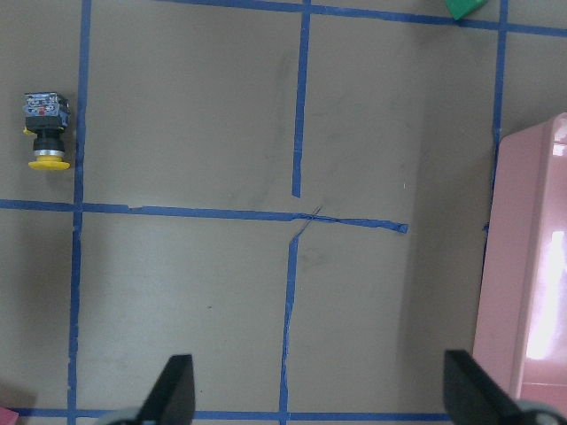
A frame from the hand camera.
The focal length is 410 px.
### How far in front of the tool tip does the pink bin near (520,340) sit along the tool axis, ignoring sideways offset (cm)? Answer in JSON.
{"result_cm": 24.4}

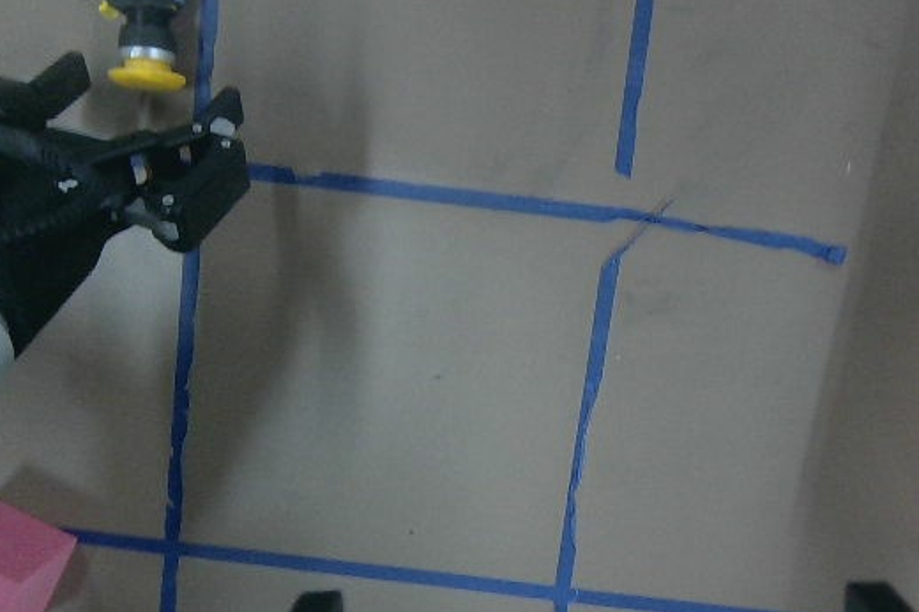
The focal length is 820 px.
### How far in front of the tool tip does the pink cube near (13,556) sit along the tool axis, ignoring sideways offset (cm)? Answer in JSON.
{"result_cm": 29.9}

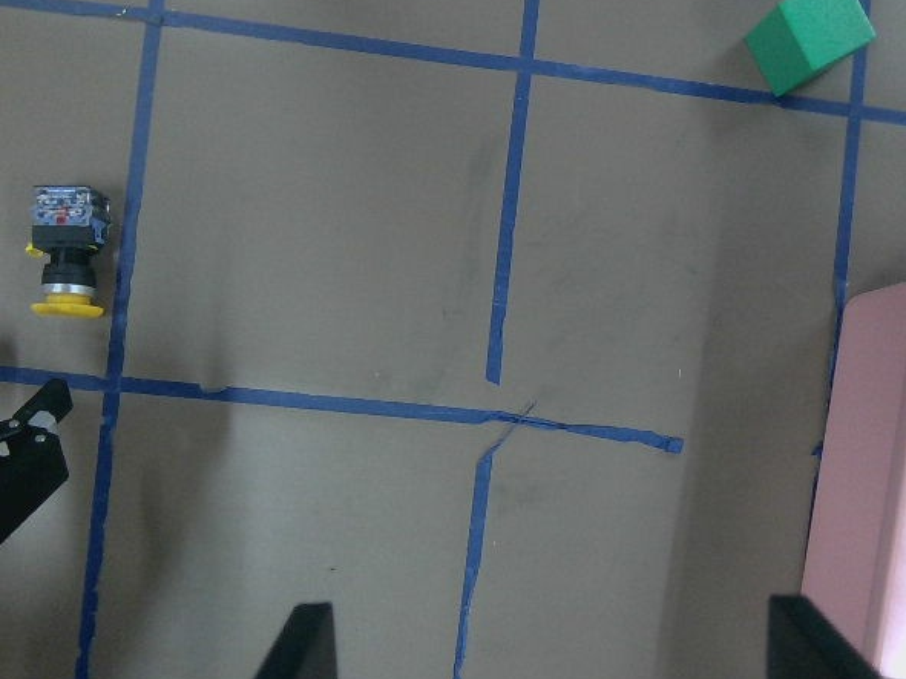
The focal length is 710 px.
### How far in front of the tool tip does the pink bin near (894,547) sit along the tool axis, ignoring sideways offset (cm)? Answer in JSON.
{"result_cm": 23.8}

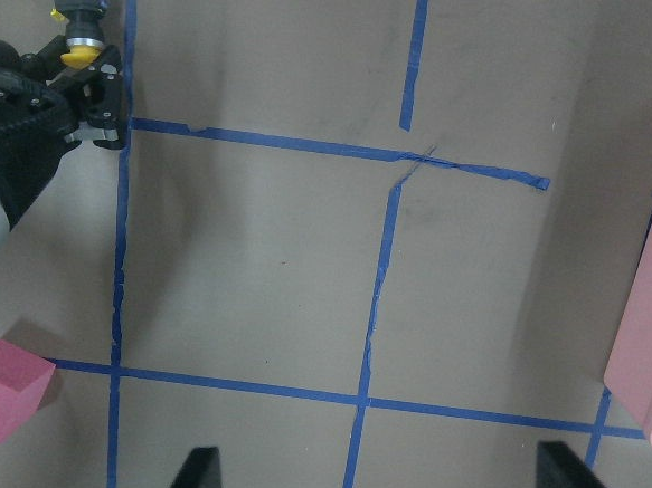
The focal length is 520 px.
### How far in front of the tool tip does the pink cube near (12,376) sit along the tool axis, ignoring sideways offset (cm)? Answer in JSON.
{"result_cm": 30.6}

